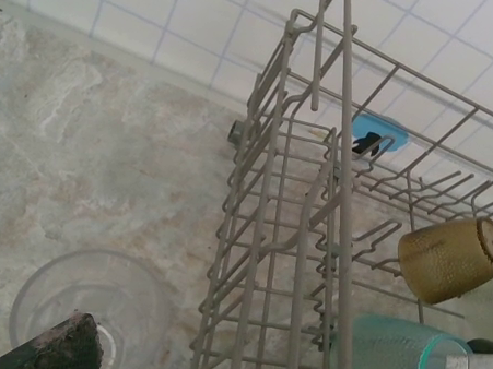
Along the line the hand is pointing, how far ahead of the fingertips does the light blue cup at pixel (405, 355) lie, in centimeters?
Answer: 14.1 cm.
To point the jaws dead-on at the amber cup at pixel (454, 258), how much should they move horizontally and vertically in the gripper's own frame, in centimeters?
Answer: Right 13.2 cm / down 15.2 cm.
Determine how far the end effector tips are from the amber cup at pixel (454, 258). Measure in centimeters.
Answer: 30.7 cm.
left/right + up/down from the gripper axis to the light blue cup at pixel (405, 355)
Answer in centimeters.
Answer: Right 7.2 cm / down 16.8 cm.
